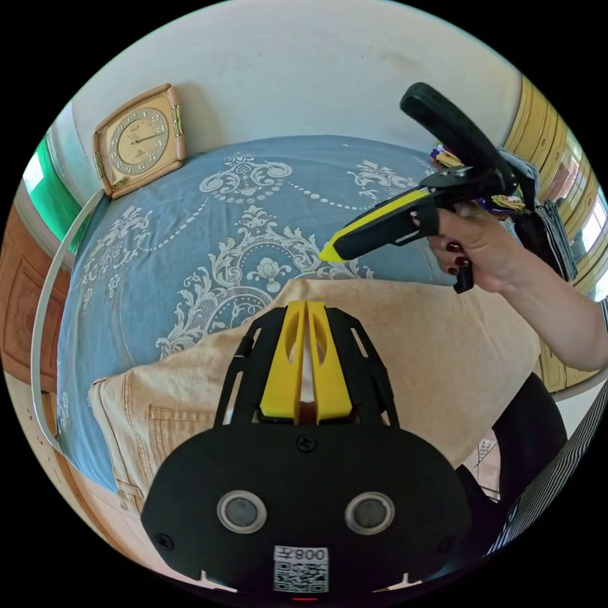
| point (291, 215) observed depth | 32.9cm |
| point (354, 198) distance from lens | 36.6cm |
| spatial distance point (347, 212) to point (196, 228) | 32.1cm |
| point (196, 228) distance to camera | 30.7cm |
